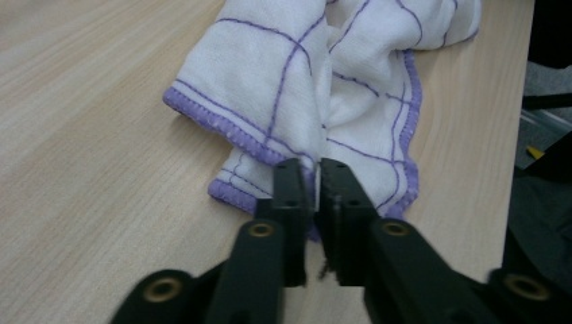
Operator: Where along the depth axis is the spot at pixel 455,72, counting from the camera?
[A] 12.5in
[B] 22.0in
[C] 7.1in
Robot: [C]
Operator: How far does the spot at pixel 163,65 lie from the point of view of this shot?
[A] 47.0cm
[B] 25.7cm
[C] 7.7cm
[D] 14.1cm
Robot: [D]
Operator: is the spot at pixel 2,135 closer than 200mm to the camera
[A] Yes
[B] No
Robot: [A]
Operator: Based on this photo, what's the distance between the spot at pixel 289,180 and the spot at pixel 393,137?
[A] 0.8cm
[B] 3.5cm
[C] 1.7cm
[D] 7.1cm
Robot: [D]
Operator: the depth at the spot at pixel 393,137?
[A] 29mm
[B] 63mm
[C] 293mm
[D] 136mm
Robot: [D]
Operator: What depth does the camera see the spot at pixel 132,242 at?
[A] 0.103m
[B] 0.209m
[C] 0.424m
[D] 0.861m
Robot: [A]
